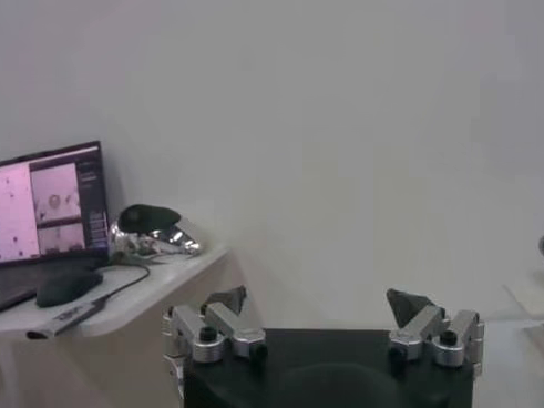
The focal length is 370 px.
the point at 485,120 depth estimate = 23.4 in
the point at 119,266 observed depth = 29.1 in
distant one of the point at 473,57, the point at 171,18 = the point at 171,18
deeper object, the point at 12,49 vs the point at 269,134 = the point at 12,49
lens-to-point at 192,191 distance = 31.1 in
